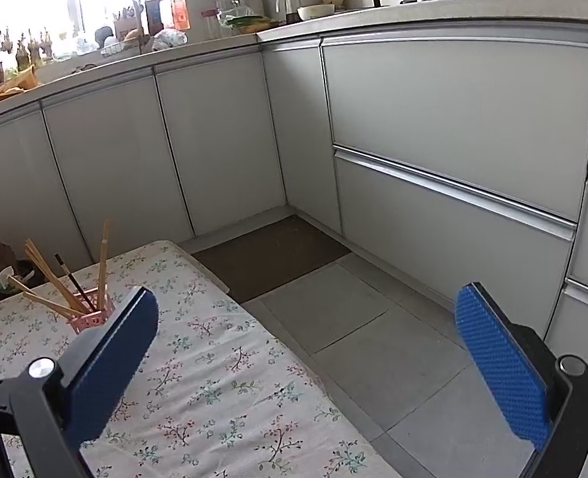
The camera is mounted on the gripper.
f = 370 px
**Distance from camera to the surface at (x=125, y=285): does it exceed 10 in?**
Yes.

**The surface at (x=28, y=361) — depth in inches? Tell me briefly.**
21.2 in.

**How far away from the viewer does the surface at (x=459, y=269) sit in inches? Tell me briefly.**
Approximately 31.3 in.

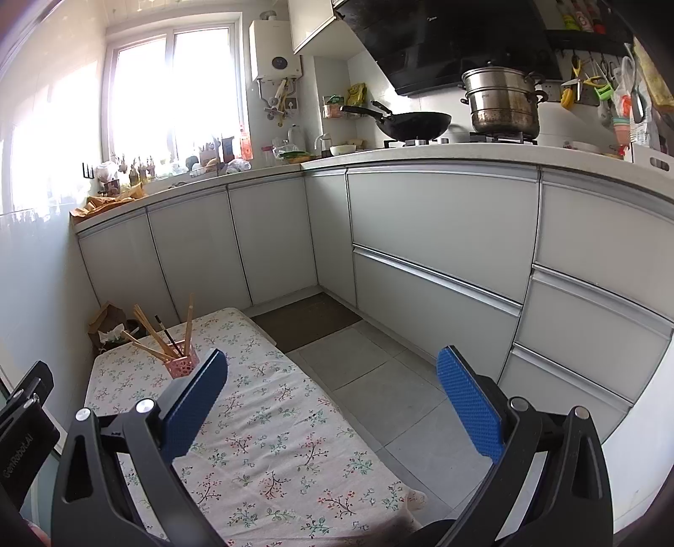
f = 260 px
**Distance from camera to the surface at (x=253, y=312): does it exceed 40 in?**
Yes.

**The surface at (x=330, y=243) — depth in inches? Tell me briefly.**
49.4 in.

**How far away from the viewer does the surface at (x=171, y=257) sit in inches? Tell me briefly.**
Approximately 41.0 in.

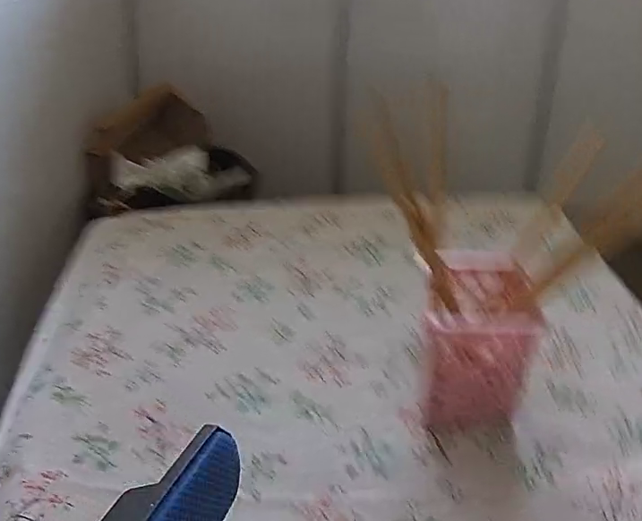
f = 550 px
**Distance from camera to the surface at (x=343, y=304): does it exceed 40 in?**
No.

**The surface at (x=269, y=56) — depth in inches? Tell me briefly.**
37.6 in.

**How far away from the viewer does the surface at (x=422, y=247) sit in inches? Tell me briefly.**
Approximately 14.5 in.

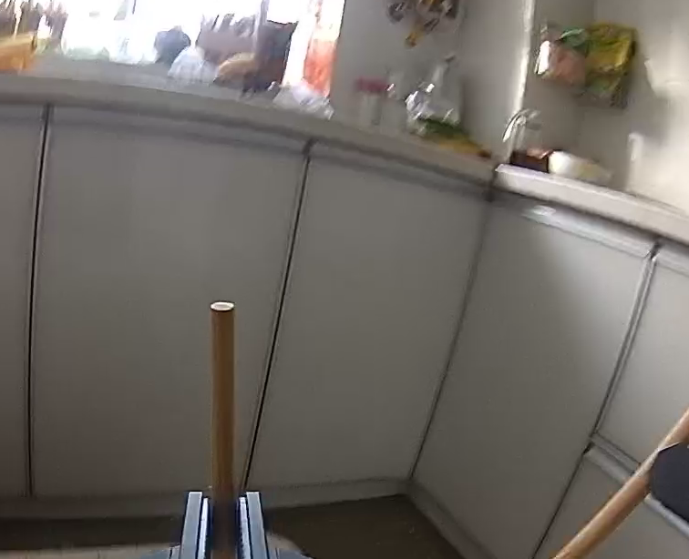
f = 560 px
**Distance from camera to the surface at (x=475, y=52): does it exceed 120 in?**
No.

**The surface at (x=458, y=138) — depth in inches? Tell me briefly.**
52.3 in.

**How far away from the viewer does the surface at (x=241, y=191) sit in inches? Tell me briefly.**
Approximately 33.3 in.

